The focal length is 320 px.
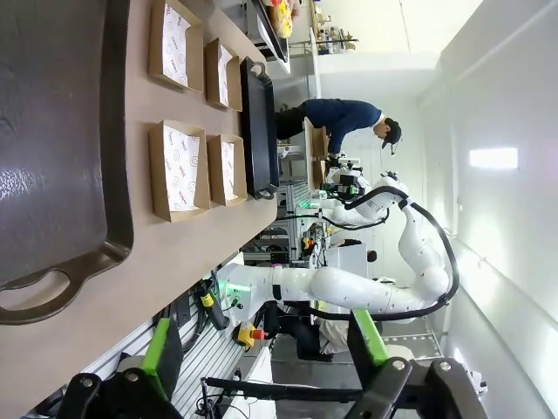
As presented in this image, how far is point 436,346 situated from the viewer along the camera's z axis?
11.683 feet

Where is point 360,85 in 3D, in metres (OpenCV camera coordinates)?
(1.131, -1.695, 3.773)

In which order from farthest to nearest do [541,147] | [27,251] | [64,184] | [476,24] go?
[476,24]
[541,147]
[64,184]
[27,251]

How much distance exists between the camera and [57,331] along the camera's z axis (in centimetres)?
24.5

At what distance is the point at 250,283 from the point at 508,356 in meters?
2.303

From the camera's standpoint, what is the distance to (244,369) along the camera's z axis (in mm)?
1073

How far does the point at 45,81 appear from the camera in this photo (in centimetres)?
23.2

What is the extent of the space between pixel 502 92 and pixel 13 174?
2.849 m

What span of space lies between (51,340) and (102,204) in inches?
6.35

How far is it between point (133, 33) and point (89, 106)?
0.513 ft

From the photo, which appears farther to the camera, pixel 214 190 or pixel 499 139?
pixel 499 139

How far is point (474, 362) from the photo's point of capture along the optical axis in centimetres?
242.0

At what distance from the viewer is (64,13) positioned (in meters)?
0.238

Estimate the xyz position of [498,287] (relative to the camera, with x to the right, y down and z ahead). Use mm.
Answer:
(1917, 613, 2173)

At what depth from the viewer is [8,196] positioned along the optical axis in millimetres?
201

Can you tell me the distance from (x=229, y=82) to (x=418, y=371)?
2.420ft

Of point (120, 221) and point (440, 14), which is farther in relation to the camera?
point (440, 14)

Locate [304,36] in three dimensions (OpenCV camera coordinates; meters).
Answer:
(0.387, -2.219, 3.478)

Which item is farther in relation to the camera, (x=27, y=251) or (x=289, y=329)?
(x=289, y=329)

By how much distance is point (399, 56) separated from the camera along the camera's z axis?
10.829ft

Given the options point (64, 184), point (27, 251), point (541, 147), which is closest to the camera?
point (27, 251)

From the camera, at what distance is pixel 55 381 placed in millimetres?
227

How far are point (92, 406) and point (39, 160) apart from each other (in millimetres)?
254
